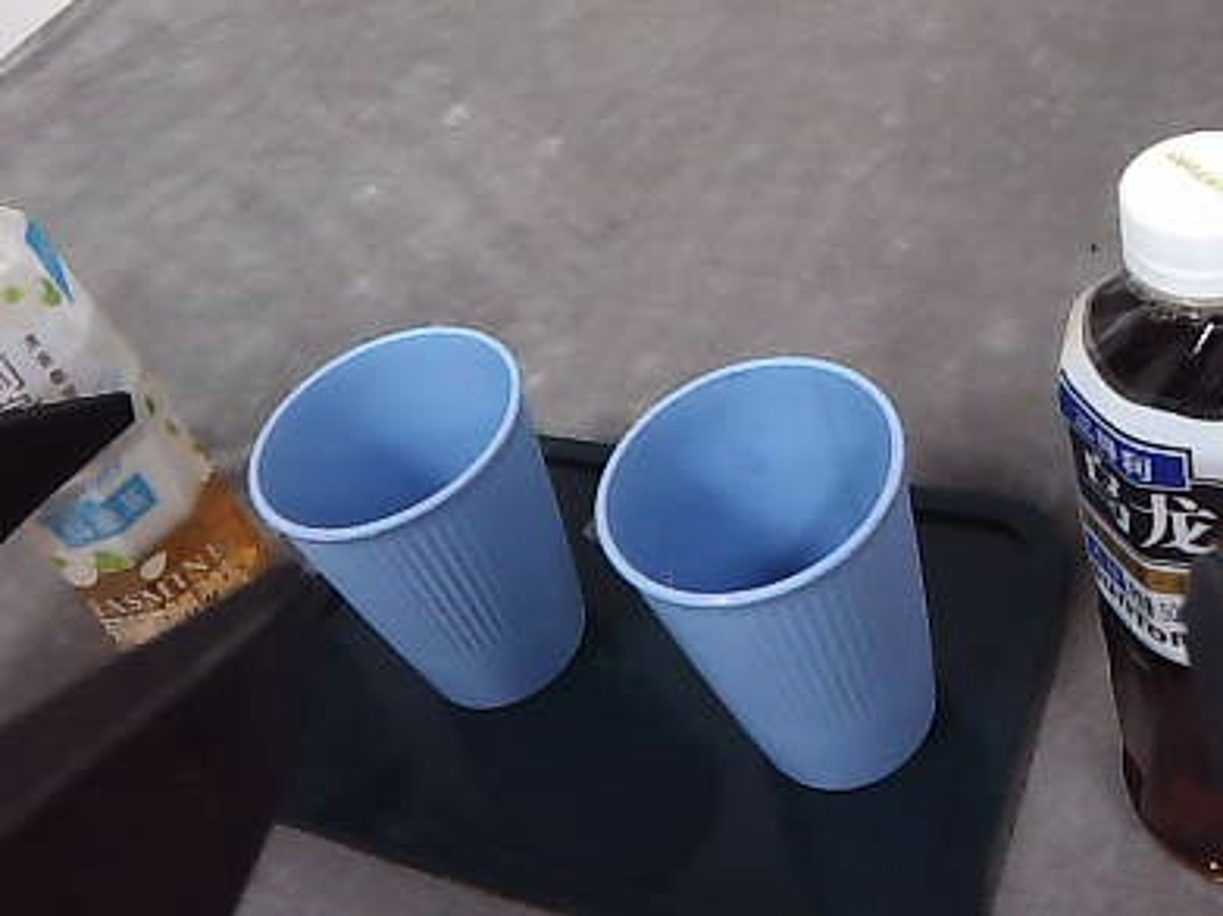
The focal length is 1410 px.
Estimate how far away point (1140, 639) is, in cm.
30.6
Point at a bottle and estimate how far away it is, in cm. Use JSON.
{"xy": [1221, 364], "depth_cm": 25.7}
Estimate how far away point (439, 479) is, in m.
0.458
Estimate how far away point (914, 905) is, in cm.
37.3
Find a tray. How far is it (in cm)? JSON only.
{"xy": [611, 801], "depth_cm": 41.9}
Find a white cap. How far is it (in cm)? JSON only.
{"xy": [1208, 198], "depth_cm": 25.1}
